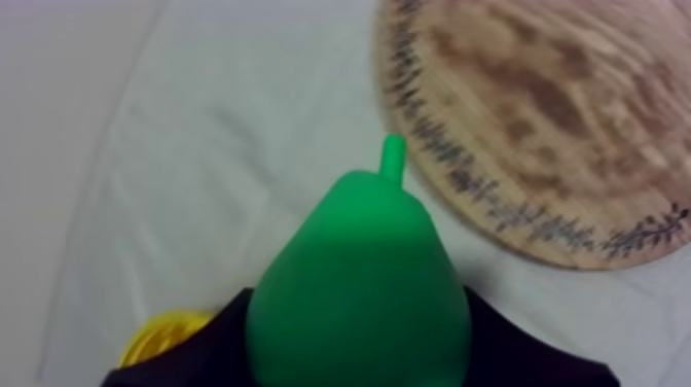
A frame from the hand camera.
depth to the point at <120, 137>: 40.0 cm.
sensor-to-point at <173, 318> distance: 25.5 cm.
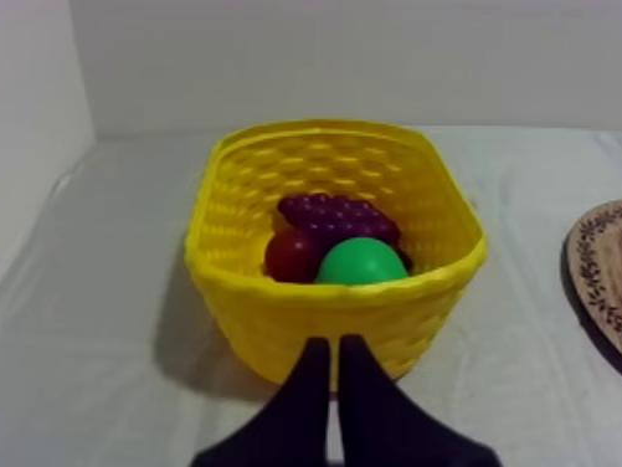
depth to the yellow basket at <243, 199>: 43.4 cm.
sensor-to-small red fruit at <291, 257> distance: 38.6 cm.
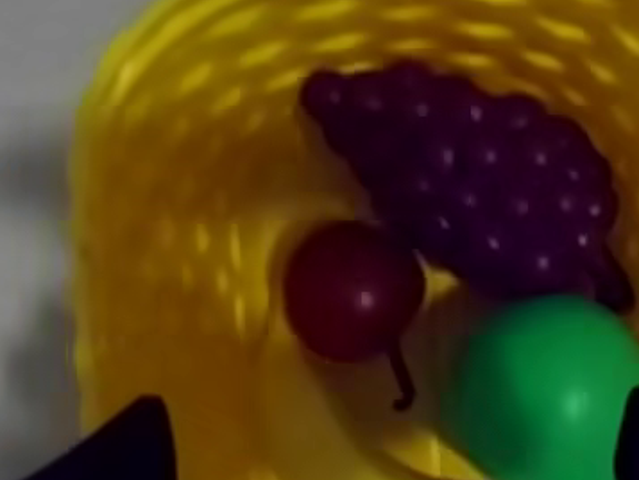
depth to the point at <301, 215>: 26.6 cm.
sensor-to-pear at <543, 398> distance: 21.0 cm.
